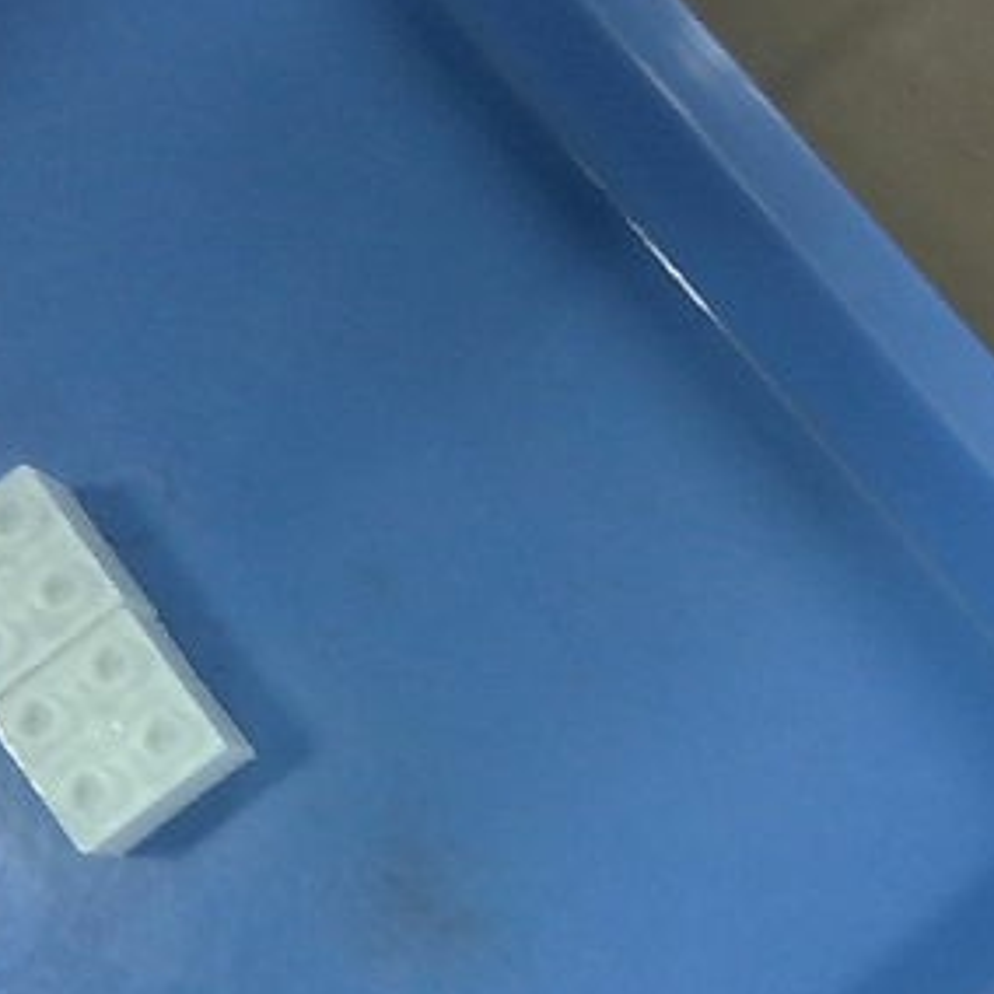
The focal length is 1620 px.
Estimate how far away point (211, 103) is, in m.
0.319
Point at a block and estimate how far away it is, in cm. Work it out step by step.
Position in the image: (120, 736)
Endpoints: (58, 655), (173, 810)
Span in pixels = sqrt((173 - 58)^2 + (810 - 655)^2) = 193 px
Real span: about 3.4 cm
Depth = focal length * real span / span in pixels = 1620 * 3.4 / 193 = 28.5 cm
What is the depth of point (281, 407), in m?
0.311
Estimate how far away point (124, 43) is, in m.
0.322
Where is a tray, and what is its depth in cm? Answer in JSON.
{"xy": [764, 824], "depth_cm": 29.4}
